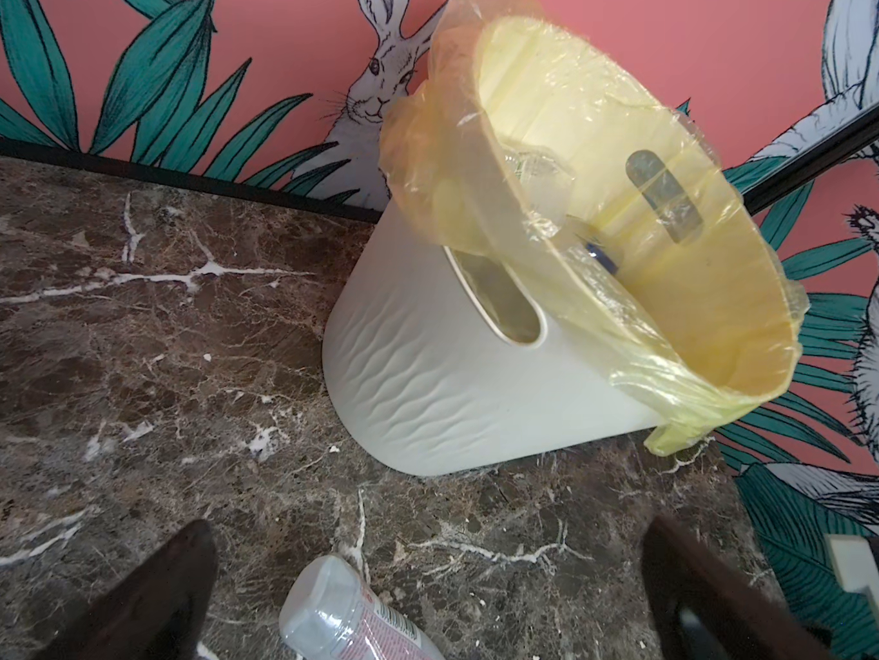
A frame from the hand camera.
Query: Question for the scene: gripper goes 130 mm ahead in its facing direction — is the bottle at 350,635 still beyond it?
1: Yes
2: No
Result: 2: No
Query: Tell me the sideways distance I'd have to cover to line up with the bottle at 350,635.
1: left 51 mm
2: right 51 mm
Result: 1: left 51 mm
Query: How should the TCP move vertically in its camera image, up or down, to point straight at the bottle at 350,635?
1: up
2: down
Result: 2: down
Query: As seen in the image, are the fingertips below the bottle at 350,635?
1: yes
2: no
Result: 2: no
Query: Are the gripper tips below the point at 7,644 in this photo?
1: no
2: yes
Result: 1: no
